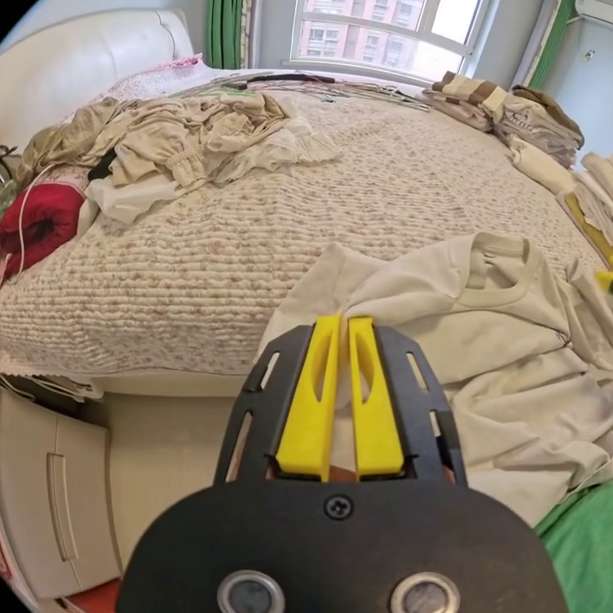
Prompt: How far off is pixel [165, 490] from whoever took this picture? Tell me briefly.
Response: Around 55.0 cm.

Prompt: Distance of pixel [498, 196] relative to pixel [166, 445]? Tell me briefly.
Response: Around 107.7 cm.

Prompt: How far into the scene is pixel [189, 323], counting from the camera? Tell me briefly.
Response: Estimated at 25.6 cm.

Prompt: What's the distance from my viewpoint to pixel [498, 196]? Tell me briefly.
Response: 36.9 cm, roughly.

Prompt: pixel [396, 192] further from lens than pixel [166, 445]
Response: no

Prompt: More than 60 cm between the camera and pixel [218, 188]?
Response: no

